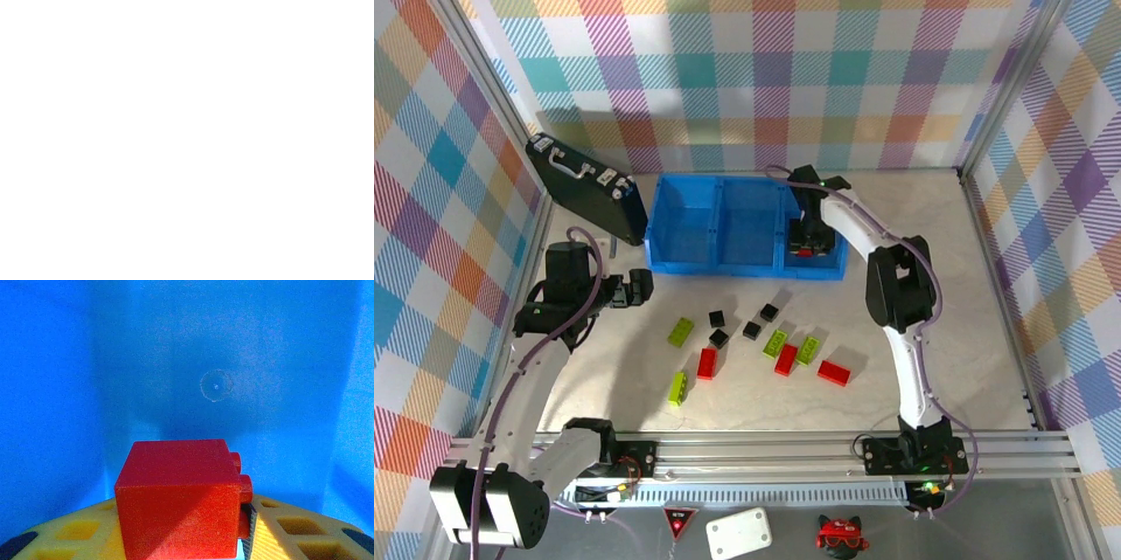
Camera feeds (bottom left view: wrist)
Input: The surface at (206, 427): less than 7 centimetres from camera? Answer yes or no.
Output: No
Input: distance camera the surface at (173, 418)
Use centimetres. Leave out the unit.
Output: 12
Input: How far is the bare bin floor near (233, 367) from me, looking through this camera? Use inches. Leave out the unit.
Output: 5
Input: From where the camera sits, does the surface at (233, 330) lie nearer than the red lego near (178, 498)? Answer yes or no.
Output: No
